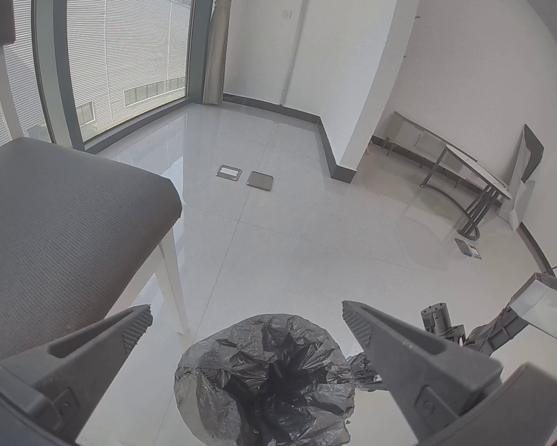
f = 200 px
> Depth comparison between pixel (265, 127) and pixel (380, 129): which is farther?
pixel (380, 129)
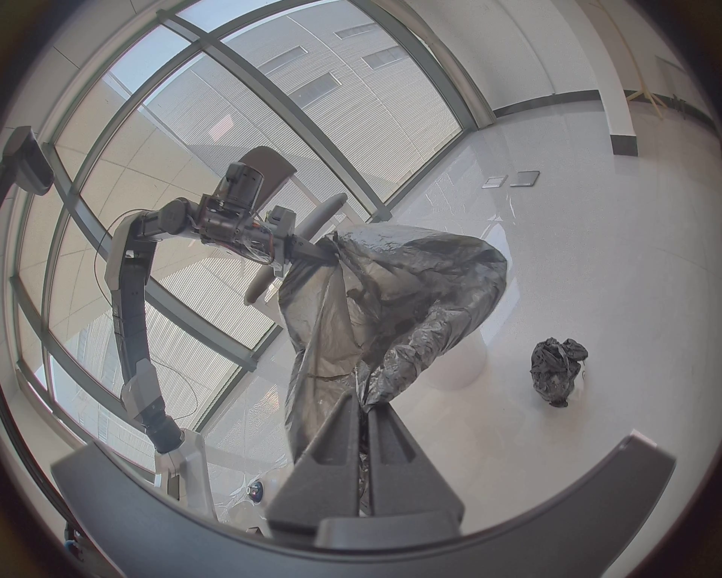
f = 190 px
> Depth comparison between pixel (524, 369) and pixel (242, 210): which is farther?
pixel (524, 369)
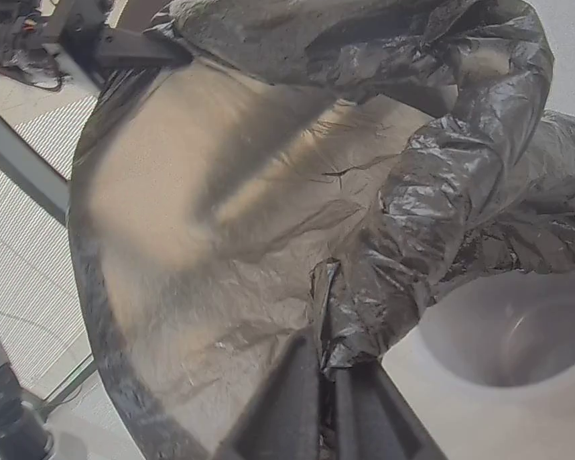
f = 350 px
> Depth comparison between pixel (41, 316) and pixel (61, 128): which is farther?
pixel (41, 316)
